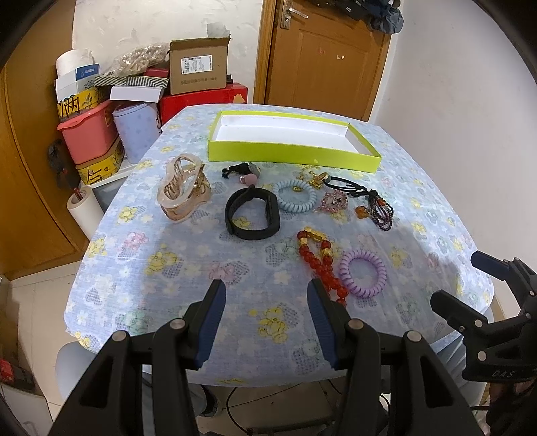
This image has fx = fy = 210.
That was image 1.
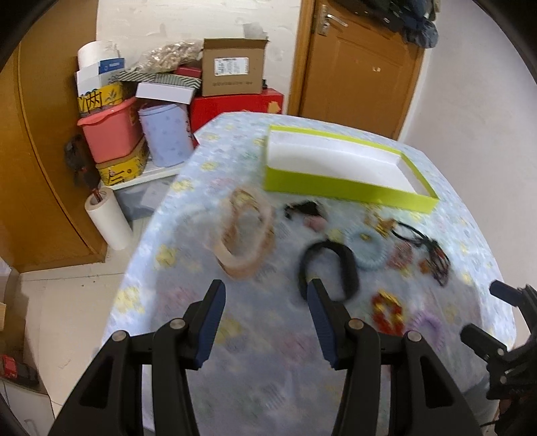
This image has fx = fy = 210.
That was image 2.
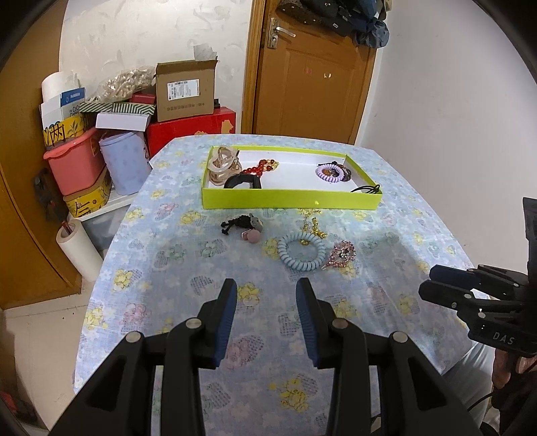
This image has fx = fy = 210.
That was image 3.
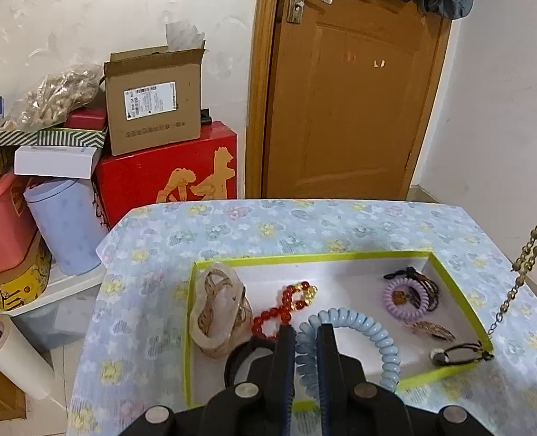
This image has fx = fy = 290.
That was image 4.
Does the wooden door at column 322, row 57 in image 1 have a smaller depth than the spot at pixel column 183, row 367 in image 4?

No

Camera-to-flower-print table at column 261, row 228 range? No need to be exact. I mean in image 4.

15 inches

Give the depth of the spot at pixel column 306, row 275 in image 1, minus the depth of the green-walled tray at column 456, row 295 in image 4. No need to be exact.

-3 inches

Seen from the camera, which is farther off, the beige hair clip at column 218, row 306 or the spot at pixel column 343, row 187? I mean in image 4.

The spot at pixel column 343, row 187

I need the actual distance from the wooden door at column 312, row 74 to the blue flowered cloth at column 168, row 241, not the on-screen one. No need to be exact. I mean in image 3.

47 inches

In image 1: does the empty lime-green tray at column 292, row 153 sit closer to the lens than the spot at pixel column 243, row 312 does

No

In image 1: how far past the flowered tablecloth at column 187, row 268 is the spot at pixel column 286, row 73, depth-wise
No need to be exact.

27 inches

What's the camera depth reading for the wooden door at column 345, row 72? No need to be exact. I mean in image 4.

37 inches

